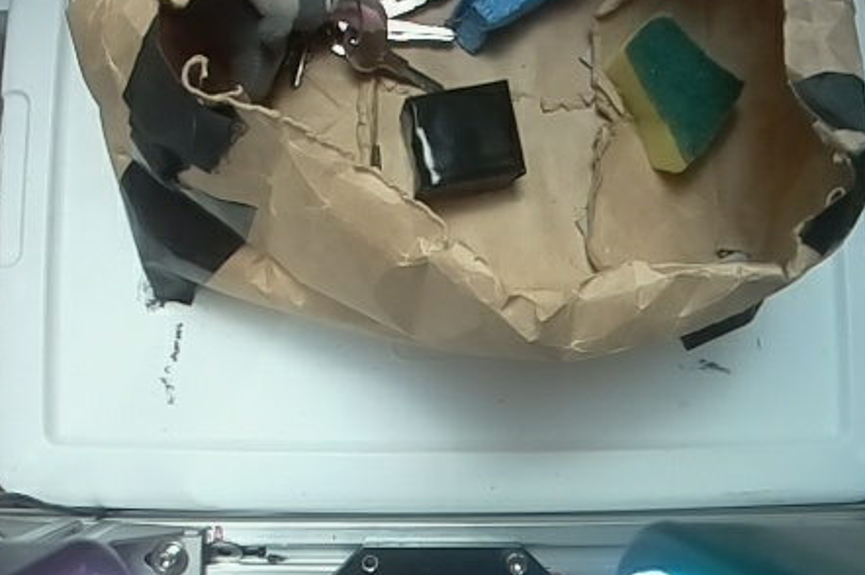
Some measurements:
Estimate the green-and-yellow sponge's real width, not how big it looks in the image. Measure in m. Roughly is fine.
0.05 m.

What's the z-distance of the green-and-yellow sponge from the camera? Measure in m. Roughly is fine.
0.26 m.

